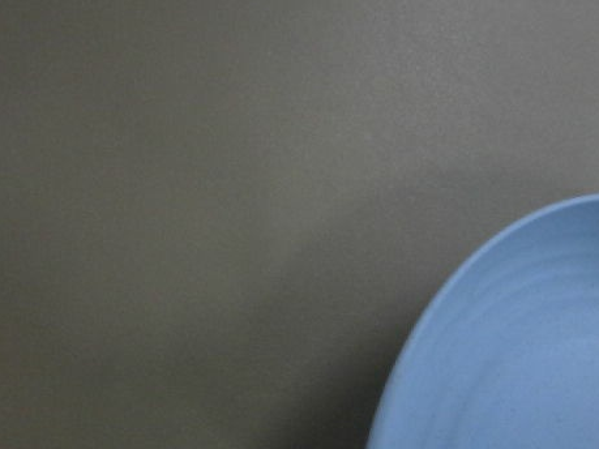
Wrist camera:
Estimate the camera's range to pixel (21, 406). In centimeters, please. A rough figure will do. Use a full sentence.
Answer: Pixel (21, 406) has a depth from the camera of 18 centimeters.
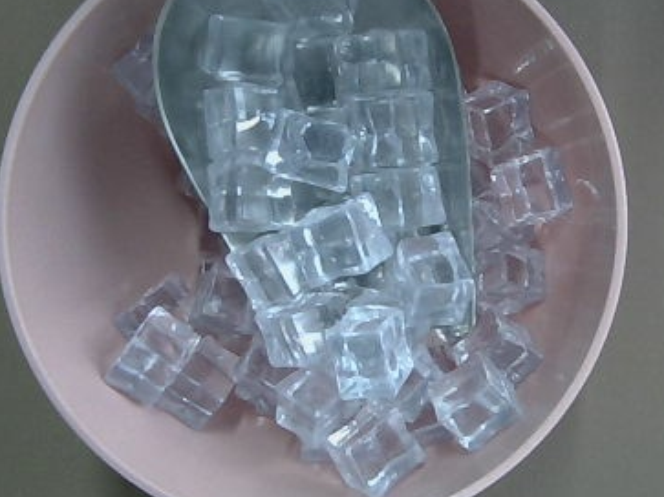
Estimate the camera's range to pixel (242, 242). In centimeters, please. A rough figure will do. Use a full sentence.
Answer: Pixel (242, 242) has a depth from the camera of 29 centimeters.
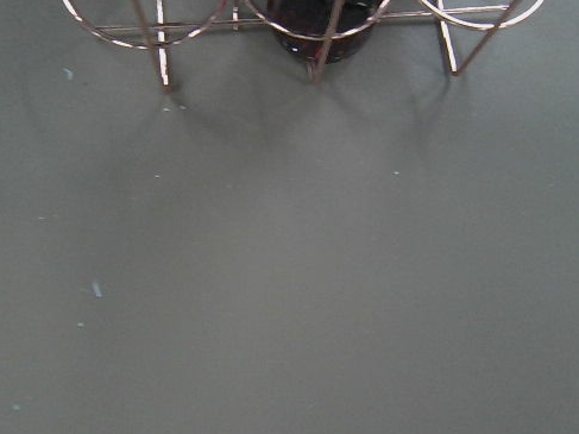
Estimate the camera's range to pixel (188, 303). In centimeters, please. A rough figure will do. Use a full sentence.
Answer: Pixel (188, 303) has a depth from the camera of 31 centimeters.
